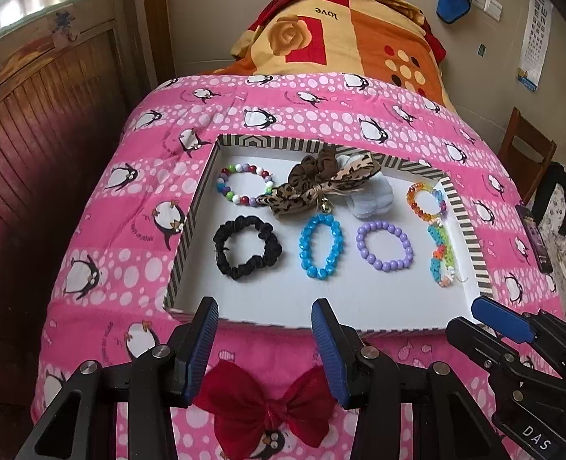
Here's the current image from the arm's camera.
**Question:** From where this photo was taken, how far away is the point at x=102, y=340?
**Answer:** 0.171m

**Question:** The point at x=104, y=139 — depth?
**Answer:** 0.441m

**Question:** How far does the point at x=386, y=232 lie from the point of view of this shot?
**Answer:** 0.276m

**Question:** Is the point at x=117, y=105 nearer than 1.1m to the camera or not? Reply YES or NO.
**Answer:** YES

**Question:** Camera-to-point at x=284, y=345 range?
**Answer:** 0.196m

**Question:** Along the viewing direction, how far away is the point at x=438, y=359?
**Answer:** 0.195m

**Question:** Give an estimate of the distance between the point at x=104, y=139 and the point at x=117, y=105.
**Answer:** 0.097m

